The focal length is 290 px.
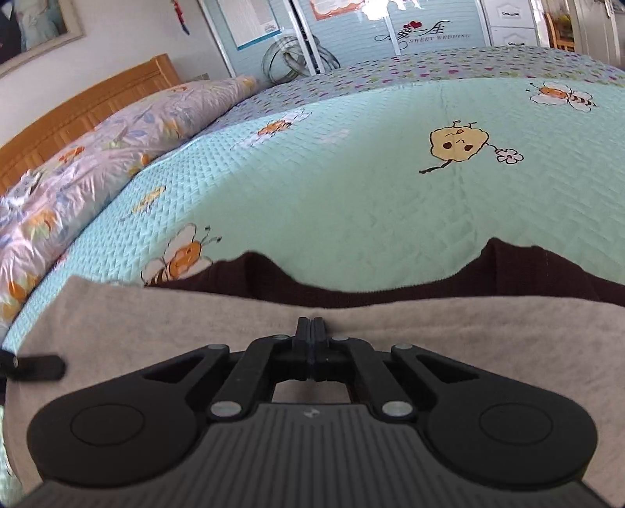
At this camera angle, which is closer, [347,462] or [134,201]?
[347,462]

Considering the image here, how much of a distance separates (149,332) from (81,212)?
73.5 centimetres

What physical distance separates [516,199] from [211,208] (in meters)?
0.341

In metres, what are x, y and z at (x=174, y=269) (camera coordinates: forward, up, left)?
(0.285, -0.017, 0.147)

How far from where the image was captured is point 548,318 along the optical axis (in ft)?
0.257

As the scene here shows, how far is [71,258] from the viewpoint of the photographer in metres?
0.507

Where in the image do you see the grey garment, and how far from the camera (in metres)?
[469, 336], 0.103 metres

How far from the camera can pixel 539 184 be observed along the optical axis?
18.4 centimetres

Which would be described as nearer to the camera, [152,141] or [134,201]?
[134,201]

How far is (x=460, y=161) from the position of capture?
0.809 feet

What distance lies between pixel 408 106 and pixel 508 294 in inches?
15.77

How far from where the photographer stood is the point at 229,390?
2.40 inches

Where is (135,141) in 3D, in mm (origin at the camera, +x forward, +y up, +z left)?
(789, 373, 590)

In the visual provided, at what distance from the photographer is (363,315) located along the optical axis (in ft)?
0.392

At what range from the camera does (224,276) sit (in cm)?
19.0

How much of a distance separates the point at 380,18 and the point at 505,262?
222.5 cm

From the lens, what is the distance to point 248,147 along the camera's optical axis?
0.524 metres

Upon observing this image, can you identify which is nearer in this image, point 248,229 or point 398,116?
point 248,229
